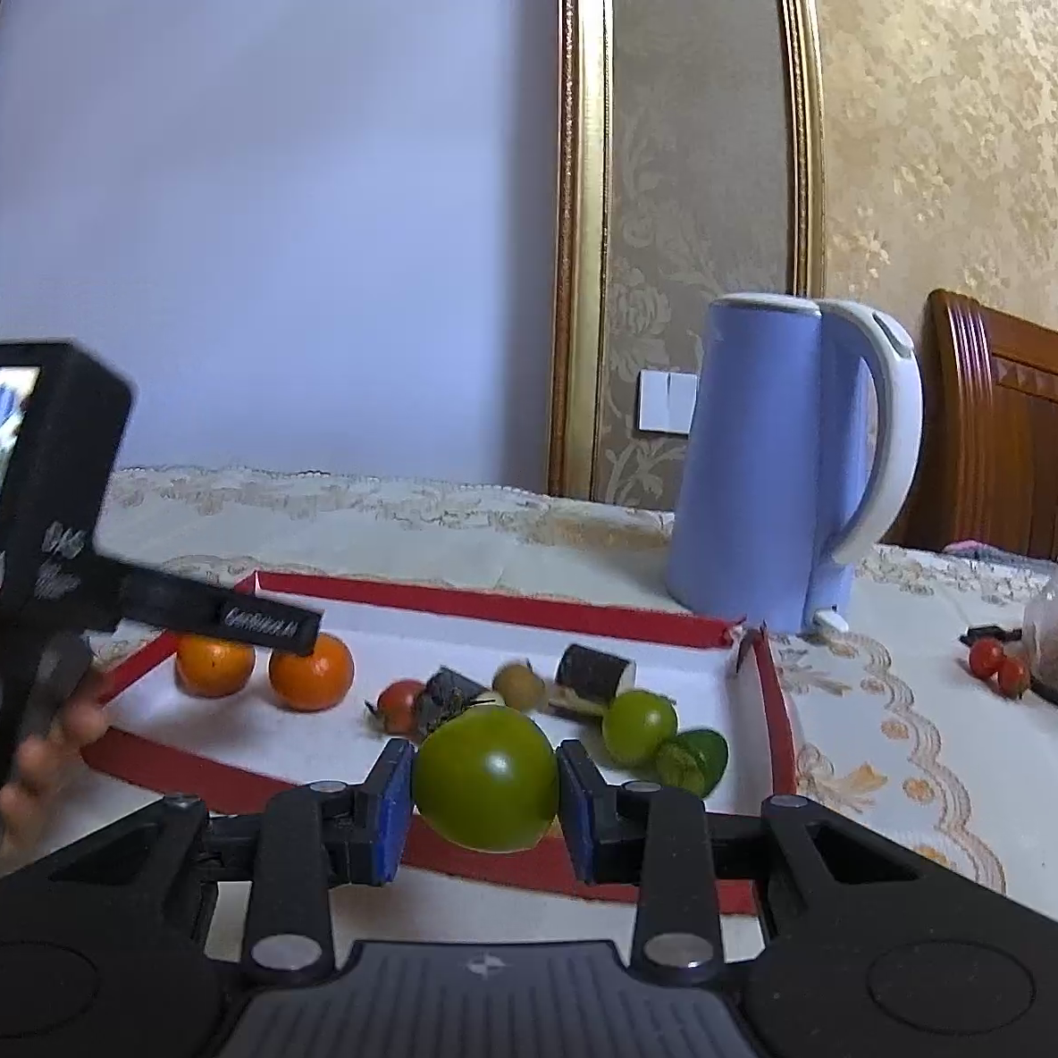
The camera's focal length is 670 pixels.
(1) what is distance of the blue kettle to the camera
Give it in m. Just the number.
Solution: 0.416
(2) The green fruit at (637, 719) width in m? Just the number.
Solution: 0.036
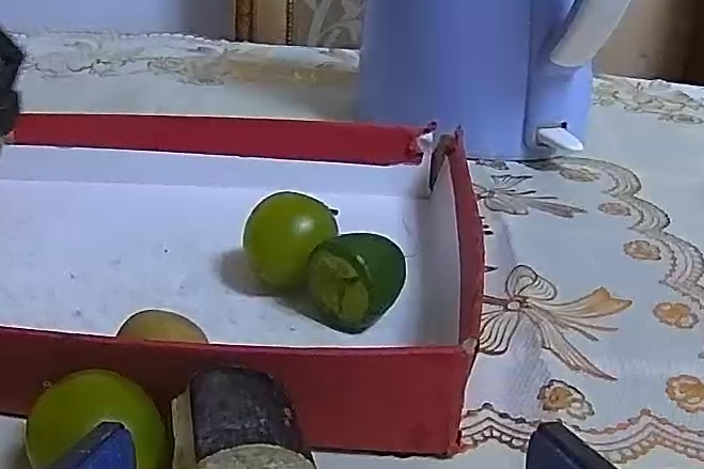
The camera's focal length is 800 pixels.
(3) what is distance of the green fruit at (278, 239) to the camera
Give it in m. Just the number.
Solution: 0.284
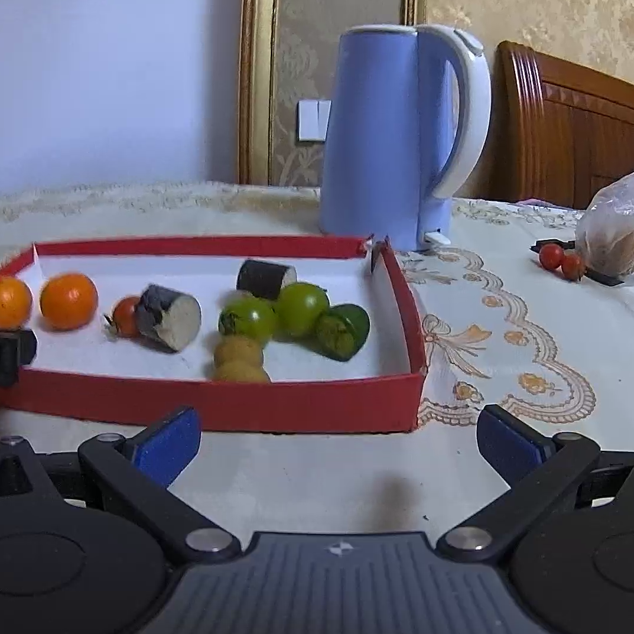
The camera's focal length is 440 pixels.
(4) what is distance of the plastic bag to the camera
Give it in m. Just the number.
Solution: 0.356
